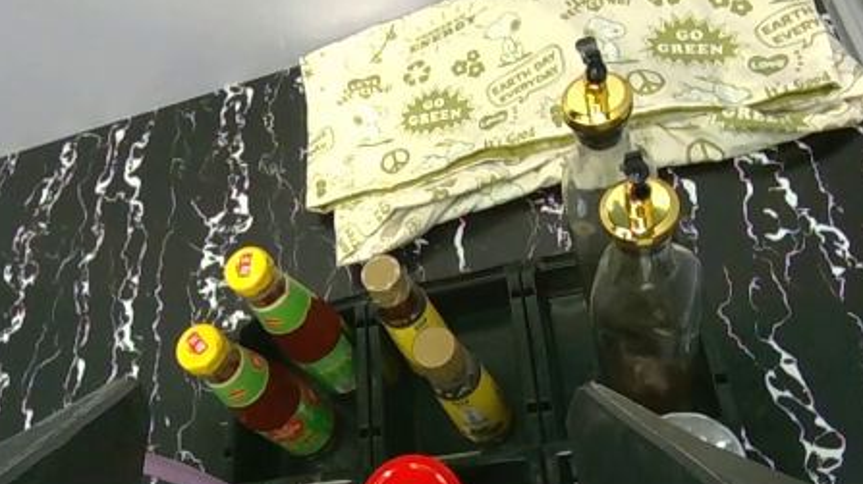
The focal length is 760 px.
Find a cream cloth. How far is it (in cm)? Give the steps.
Pixel: (431, 105)
Edges: (309, 146), (813, 6)
Apparent size = √((813 - 309)² + (146 - 6)²) = 523 px
Real size ≈ 46.5 cm
Depth = focal length · real size / apparent size = 760 · 46.5 / 523 = 67.6 cm
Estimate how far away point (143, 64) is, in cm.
86.2
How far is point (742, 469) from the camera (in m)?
0.10
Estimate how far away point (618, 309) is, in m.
0.40
